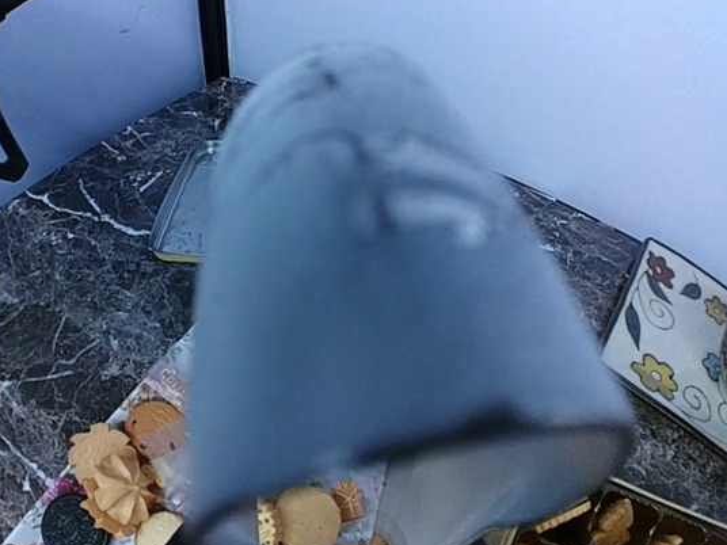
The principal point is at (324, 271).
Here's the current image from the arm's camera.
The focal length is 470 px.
Question: How far and in which direction is the tan round cookie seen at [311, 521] from the gripper's fingertips? Give it as x, y, z in cm using camera axes x forward, y right, z down.
Answer: (13.9, -0.7, 8.6)

